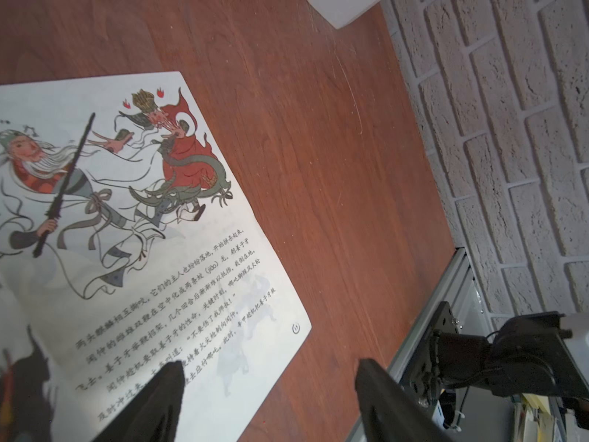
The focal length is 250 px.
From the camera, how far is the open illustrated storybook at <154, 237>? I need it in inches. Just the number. 5.9
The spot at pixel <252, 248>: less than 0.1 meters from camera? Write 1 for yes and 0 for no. 0
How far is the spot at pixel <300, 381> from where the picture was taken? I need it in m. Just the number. 0.214
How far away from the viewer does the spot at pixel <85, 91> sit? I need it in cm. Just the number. 13.7
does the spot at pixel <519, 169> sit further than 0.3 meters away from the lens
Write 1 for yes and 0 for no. 1
